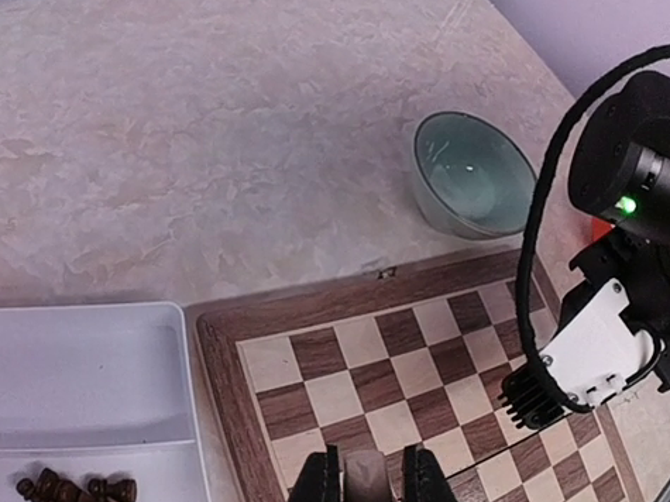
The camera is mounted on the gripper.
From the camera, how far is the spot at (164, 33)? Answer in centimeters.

~43.1 centimeters

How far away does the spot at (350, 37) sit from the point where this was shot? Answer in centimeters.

~51.4 centimeters

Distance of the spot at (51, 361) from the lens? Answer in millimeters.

~271 millimeters

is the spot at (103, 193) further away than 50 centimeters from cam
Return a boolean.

false

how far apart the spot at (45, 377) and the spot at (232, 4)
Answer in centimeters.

~40.7 centimeters

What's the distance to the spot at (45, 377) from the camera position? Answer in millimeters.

~265 millimeters

